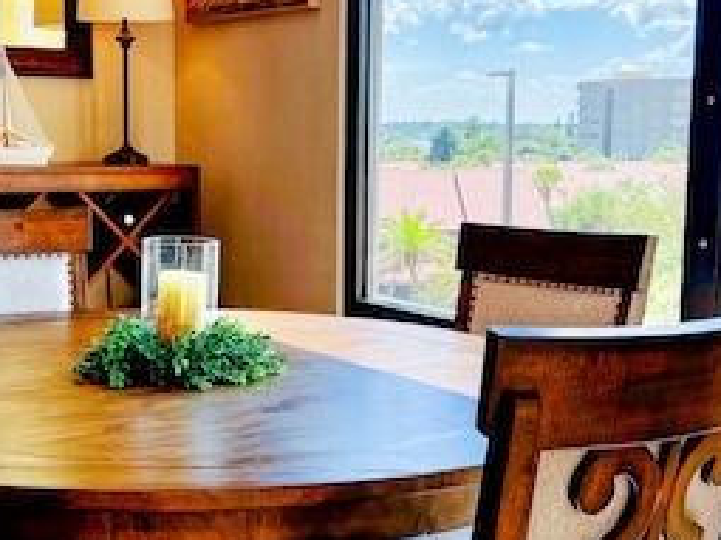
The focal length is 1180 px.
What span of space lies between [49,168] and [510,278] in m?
1.66

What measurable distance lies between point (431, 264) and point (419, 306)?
4.7 inches

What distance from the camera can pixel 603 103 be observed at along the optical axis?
261cm

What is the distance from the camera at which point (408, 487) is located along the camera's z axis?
51.0 inches

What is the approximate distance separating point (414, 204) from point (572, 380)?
224 centimetres

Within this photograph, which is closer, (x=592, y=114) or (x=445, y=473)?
(x=445, y=473)

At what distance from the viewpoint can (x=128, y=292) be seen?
3970mm

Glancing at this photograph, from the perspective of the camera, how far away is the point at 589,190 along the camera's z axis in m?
2.67

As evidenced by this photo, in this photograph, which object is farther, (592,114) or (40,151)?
(40,151)

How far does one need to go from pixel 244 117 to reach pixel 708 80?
1.77 m

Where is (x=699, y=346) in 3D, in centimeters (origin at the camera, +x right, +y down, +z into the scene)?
(30, 7, 109)

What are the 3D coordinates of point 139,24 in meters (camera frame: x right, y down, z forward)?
(-0.76, -0.84, 4.02)

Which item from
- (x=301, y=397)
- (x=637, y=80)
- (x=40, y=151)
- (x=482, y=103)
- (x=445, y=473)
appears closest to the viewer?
(x=445, y=473)

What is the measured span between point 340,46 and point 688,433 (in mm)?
2391

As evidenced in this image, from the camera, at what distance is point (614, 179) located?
8.50 feet

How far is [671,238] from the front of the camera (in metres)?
2.45

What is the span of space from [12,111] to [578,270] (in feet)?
7.00

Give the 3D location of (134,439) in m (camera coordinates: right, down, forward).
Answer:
(-0.28, 0.21, 1.42)

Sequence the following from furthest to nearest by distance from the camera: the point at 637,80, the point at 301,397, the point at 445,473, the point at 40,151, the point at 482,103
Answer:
the point at 40,151
the point at 482,103
the point at 637,80
the point at 301,397
the point at 445,473

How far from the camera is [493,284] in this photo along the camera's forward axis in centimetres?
246

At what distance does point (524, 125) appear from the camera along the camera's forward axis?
285 centimetres

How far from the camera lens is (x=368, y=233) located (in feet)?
11.0

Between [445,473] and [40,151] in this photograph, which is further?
[40,151]
